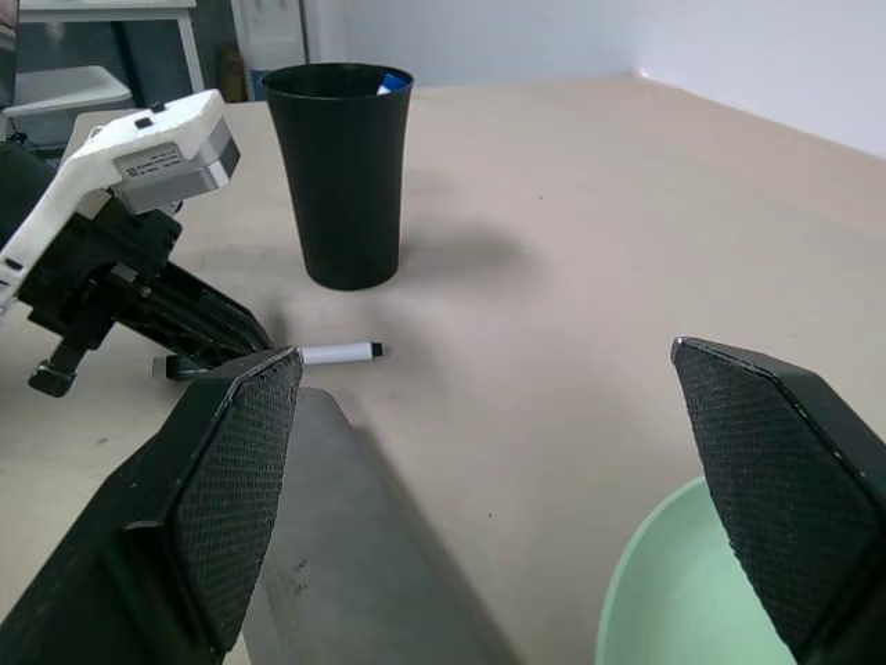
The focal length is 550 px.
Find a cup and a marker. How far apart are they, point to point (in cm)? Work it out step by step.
Cup: pixel (339, 173), depth ~ 28.5 cm
Marker: pixel (334, 353), depth ~ 27.7 cm
Offset in the image plane ~ 9.4 cm
Depth offset = 28.5 - 27.7 = 0.8 cm
Straight-line distance = sqrt(offset in the image plane**2 + depth offset**2) = sqrt(9.4**2 + 0.8**2) = 9.4 cm
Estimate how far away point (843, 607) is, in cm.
6.0
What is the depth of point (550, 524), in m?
0.204
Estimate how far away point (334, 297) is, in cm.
32.9
